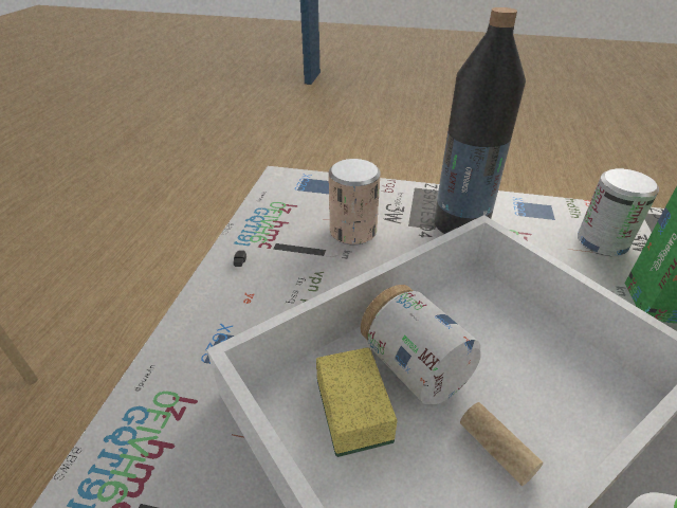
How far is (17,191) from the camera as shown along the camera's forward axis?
2.132m

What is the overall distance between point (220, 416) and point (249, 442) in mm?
49

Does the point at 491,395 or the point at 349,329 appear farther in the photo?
the point at 349,329

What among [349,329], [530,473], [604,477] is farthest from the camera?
[349,329]

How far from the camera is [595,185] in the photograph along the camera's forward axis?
2.162m

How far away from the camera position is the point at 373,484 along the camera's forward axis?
416 millimetres

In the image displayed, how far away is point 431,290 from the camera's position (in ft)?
2.007

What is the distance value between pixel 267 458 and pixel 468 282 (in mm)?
362

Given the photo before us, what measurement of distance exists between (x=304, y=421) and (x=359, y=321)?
0.140m

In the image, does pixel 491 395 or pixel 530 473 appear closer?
pixel 530 473

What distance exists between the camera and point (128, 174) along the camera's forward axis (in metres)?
2.251

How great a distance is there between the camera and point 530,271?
575mm

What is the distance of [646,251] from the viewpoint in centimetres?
57.6

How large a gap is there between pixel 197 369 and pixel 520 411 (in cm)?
35.4

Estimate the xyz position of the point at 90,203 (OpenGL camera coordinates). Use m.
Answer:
(-1.095, 0.222, -2.048)

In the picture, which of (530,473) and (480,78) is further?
(480,78)

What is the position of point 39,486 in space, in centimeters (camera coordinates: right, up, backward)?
(-70.8, -55.1, -110.3)

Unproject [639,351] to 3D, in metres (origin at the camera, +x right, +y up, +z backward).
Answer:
(0.328, -0.107, -0.489)

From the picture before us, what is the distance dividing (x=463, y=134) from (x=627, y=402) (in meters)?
0.370

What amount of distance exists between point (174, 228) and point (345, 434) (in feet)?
5.459

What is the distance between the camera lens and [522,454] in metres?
0.406

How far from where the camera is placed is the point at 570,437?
1.471ft

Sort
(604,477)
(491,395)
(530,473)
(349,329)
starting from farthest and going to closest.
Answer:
(349,329) → (491,395) → (530,473) → (604,477)
